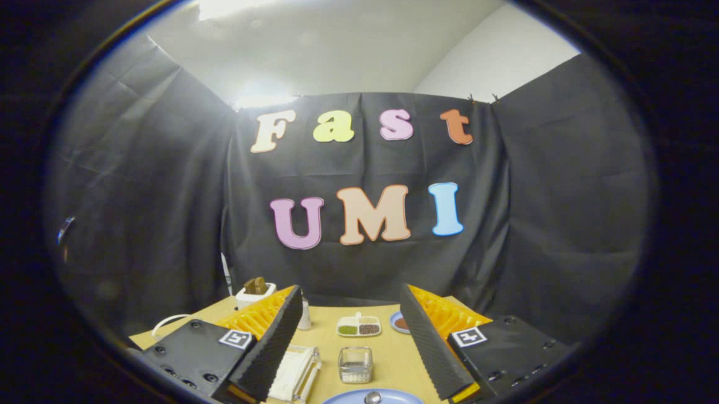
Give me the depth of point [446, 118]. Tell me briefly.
About 108.6 centimeters.
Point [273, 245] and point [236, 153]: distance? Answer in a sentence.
I'd say 69.4 centimeters.
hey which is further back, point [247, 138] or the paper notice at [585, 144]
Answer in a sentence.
I don't see any paper notice in this image.
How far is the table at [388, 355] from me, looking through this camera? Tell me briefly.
40.9 centimeters from the camera.
